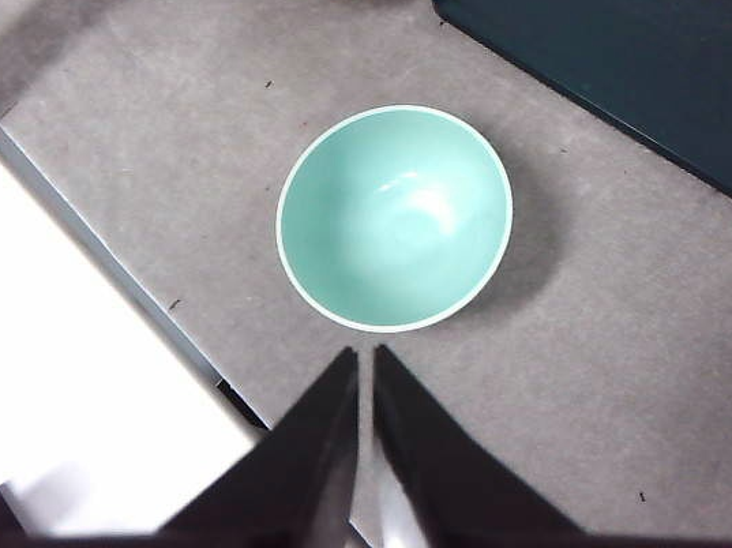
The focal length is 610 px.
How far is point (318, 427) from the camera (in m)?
0.088
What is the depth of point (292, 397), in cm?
34.2
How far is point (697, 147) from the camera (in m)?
0.329
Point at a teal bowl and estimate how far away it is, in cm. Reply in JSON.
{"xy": [395, 213], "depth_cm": 35.8}
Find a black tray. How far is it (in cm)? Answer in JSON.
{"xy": [641, 3], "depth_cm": 36.6}
